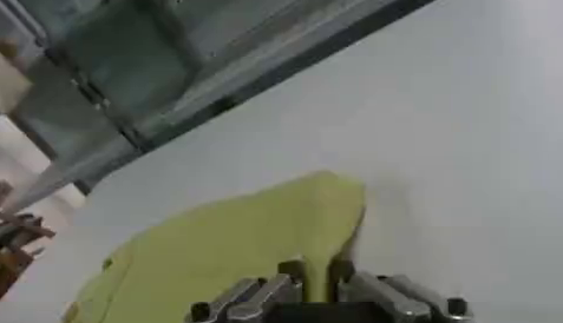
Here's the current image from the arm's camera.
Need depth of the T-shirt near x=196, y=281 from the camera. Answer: 29.9 cm.
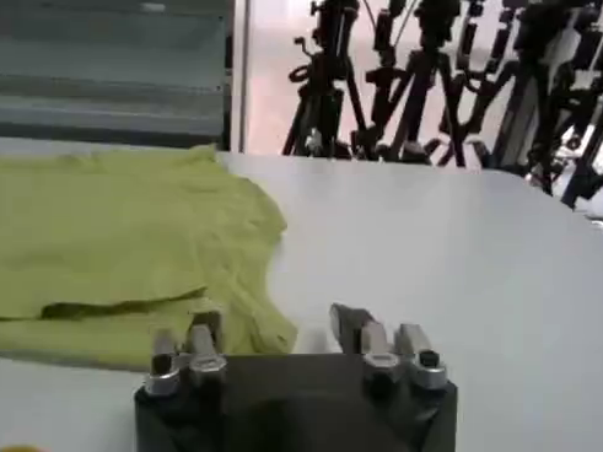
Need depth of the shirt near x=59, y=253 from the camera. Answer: 27.4 cm.
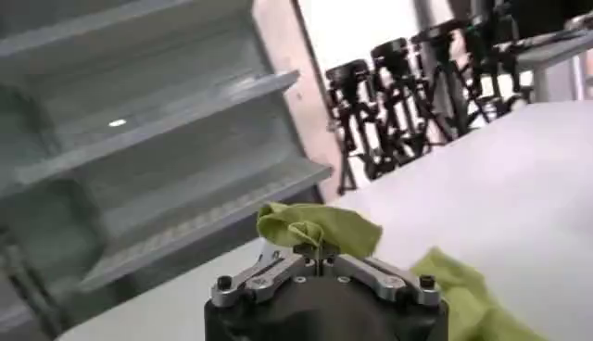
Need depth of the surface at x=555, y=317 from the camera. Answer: 25.9 cm.
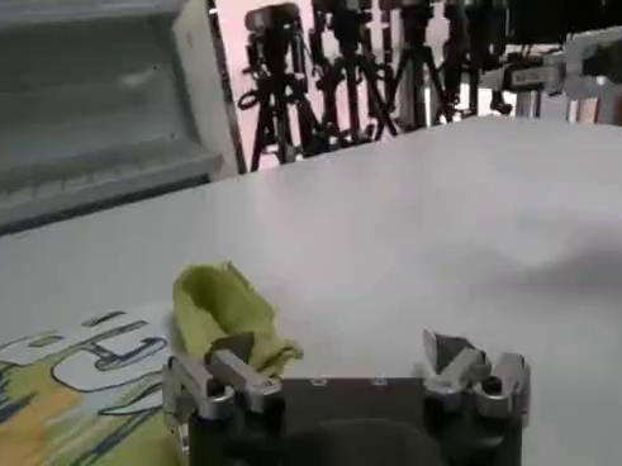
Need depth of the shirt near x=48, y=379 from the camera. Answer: 25.2 cm.
